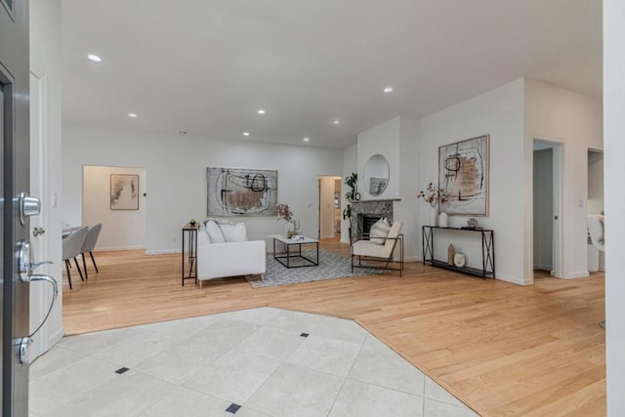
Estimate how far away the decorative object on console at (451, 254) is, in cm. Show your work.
Endpoints: (451, 243), (450, 265)
True size ~ 35.8 cm
Apparent size = sqrt((451 - 450)**2 + (265 - 243)**2) = 22 px
Focal length ~ 290 px
Depth = focal length * true size / apparent size = 290 * 35.8 / 22 = 471.9 cm
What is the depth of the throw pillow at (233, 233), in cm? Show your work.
Endpoints: (222, 232), (246, 232)
True size ~ 34.3 cm
Apparent size = 246 - 222 = 24 px
Depth = focal length * true size / apparent size = 290 * 34.3 / 24 = 414.5 cm
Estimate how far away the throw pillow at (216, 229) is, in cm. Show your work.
Endpoints: (208, 219), (219, 243)
True size ~ 35.8 cm
Apparent size = sqrt((219 - 208)**2 + (243 - 219)**2) = 26 px
Depth = focal length * true size / apparent size = 290 * 35.8 / 26 = 399.3 cm
